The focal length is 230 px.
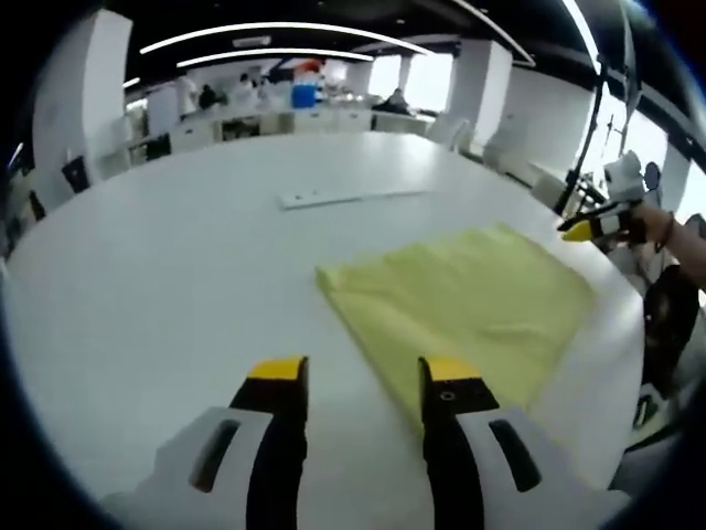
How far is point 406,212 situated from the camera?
1.179 feet

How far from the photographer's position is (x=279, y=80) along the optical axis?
4106 mm

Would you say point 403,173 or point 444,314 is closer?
point 444,314

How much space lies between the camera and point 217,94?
3883mm

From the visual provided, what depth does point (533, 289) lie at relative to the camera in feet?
0.822

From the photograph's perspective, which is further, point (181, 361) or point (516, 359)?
point (516, 359)

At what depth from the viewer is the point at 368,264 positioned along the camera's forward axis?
253mm

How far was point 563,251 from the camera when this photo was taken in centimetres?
35.4

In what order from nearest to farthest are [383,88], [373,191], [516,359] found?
[516,359]
[373,191]
[383,88]

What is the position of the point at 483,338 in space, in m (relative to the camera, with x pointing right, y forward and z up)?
(0.115, 0.192, -0.074)

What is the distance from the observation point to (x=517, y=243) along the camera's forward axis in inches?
13.06

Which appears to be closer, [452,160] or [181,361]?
[181,361]

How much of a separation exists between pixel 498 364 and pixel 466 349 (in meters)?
0.036

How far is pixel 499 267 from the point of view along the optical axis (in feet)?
0.897

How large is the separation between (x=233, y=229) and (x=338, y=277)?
0.165 meters

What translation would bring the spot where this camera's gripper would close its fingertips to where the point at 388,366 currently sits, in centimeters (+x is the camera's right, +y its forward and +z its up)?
(2.3, 4.2, -3.1)

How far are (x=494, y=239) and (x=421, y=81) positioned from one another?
576.6 cm

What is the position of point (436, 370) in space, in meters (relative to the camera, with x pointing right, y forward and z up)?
(0.034, 0.095, -0.050)

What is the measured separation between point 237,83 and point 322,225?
6.351 metres

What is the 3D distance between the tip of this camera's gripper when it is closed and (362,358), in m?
0.053

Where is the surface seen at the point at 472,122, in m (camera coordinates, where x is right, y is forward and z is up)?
(2.012, 3.368, 2.498)

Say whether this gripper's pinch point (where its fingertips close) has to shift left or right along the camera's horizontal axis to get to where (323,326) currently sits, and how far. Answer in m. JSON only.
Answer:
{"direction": "left", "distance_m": 0.029}

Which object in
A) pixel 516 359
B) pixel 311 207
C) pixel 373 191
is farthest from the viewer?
pixel 373 191

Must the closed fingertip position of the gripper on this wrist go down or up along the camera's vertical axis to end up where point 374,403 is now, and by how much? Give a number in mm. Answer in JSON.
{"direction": "down", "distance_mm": 50}

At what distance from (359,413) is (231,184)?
0.432m

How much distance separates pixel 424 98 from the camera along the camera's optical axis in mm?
4326

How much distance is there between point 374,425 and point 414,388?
0.042 meters
